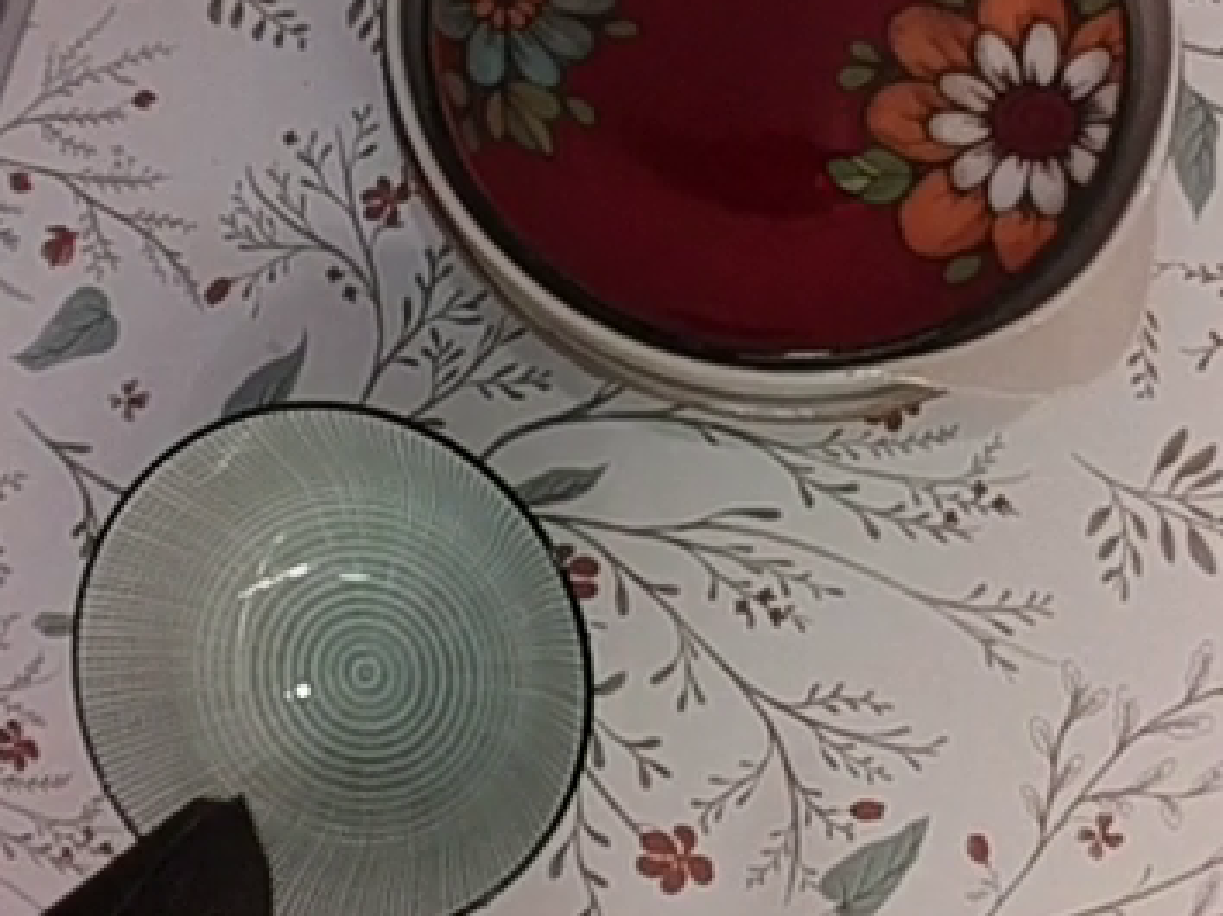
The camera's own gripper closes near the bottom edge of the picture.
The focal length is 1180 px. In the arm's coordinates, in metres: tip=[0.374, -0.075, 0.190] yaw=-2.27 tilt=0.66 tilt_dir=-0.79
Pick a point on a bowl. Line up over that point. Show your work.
Bowl: at (326, 620)
Spot straight below the gripper: (704, 657)
Offset right in the image ≈ -0.090 m
Offset up in the image ≈ 0.006 m
Image right, in the arm's axes = (cos(yaw), sin(yaw)) = (cos(-2.27), sin(-2.27)) = (-0.644, -0.765)
Image up, in the arm's axes = (-sin(yaw), cos(yaw)) = (0.765, -0.644)
Move = offset right × image right + offset up × image up = -0.090 × (-0.644, -0.765) + 0.006 × (0.765, -0.644) = (0.063, 0.065) m
New position = tip + move = (0.374, -0.075) + (0.063, 0.065) = (0.437, -0.010) m
Length of the move = √(0.063² + 0.065²) = 0.091 m
Already lined up (within 0.02 m)? 0.091 ≥ 0.02, so no
